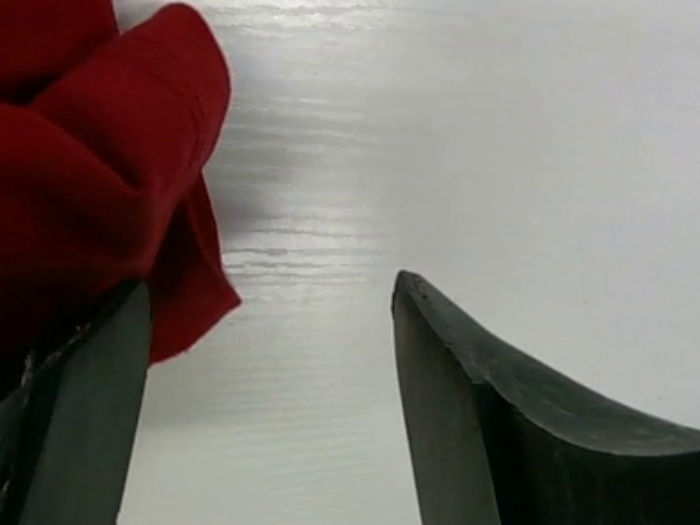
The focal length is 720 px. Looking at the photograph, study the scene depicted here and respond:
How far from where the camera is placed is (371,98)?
18.1cm

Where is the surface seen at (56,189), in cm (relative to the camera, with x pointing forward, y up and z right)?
(12.2, 1.3, -5.2)

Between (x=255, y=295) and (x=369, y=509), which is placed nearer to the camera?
(x=255, y=295)

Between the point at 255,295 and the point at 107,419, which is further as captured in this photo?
the point at 255,295

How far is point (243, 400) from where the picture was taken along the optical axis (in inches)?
7.94

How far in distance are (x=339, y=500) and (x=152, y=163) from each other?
0.139 m

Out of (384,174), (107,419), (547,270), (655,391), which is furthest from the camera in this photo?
(655,391)

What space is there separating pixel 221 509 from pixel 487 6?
160 mm

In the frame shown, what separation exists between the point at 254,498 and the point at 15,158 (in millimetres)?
134

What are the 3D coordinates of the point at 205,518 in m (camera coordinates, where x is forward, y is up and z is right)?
(0.213, -0.075, -0.043)

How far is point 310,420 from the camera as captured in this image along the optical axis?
213 millimetres

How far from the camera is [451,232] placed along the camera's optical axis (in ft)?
0.673

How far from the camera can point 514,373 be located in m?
0.095

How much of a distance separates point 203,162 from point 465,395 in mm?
83

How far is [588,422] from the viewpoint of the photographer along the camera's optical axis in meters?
0.078

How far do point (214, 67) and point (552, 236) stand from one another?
4.61 inches

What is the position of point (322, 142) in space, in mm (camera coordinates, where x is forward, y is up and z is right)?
(181, 31, -7)

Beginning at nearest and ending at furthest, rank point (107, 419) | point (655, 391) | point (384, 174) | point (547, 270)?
1. point (107, 419)
2. point (384, 174)
3. point (547, 270)
4. point (655, 391)

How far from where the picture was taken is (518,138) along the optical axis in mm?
201

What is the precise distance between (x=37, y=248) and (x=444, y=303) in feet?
0.240

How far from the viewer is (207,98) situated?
5.67 inches

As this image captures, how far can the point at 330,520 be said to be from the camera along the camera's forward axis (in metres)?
0.230

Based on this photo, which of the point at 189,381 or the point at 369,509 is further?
the point at 369,509
